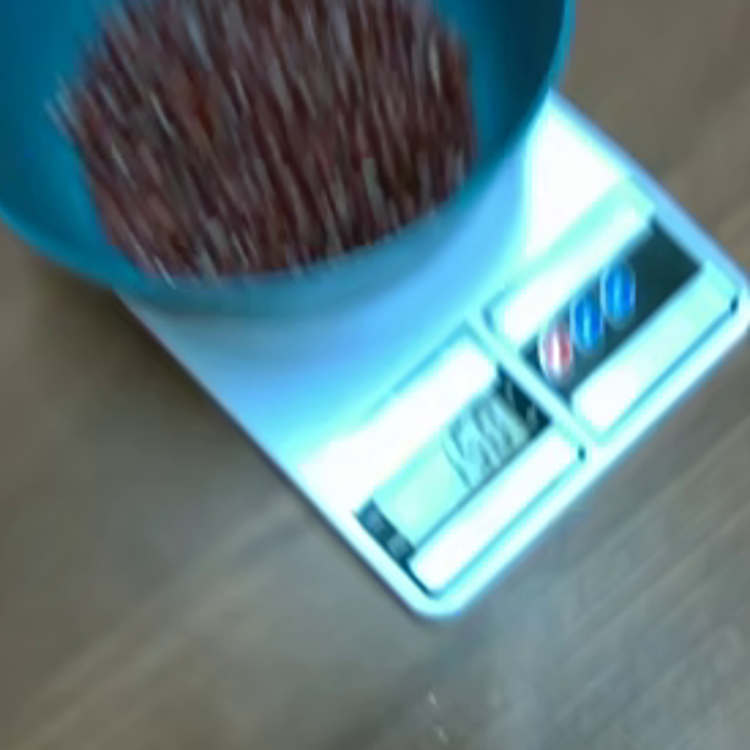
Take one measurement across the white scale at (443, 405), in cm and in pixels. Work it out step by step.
Real size ≈ 15.2 cm
Opposite edges: (283, 470), (618, 153)
Size in pixels = sqrt((618 - 283)^2 + (470 - 153)^2) = 461 px
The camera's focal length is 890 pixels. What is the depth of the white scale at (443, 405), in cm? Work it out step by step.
Depth = focal length * real size / size in pixels = 890 * 15.2 / 461 = 29.3 cm
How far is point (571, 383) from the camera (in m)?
0.282
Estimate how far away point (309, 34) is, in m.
0.271
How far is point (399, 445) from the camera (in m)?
0.278
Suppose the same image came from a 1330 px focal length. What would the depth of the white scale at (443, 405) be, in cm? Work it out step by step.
Depth = focal length * real size / size in pixels = 1330 * 15.2 / 461 = 43.9 cm
